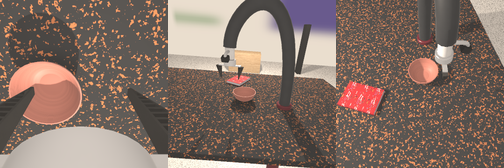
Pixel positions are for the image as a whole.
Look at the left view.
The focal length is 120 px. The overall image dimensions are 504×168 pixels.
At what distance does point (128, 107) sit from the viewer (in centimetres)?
33.0

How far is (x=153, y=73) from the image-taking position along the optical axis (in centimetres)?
28.6

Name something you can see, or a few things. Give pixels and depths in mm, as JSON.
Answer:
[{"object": "bowl", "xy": [49, 92], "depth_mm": 304}]

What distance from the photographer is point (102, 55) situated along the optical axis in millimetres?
268

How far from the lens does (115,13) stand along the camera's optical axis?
0.230 m

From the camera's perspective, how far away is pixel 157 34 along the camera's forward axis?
24.8cm

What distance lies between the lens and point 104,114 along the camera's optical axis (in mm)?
340

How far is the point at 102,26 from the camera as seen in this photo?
24.1cm

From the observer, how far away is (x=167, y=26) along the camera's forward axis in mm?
241

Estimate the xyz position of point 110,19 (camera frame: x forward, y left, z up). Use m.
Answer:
(0.235, -0.054, 0.128)

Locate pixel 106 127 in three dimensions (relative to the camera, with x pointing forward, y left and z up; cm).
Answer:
(36.0, -6.5, -11.9)
